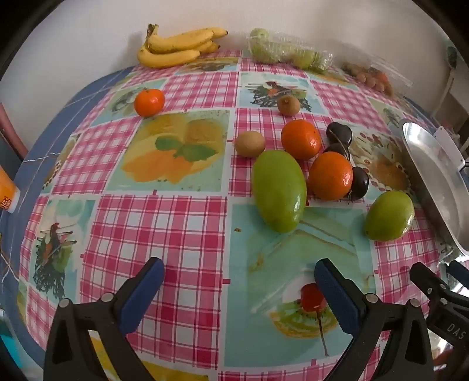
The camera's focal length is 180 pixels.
1. Out of the kiwi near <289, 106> and the orange near <331, 175>, which is the smaller object in actual size?
The kiwi
2. With an aperture of 1.5 cm, is the gripper too narrow for the green fruit near <279, 184>?
Yes
3. Relative to the camera, is the orange near <331, 175> closer or farther than the kiwi?
Closer
4. With respect to the camera, is the green fruit near <279, 184> moved farther or closer when it's brought to the kiwi?
Farther
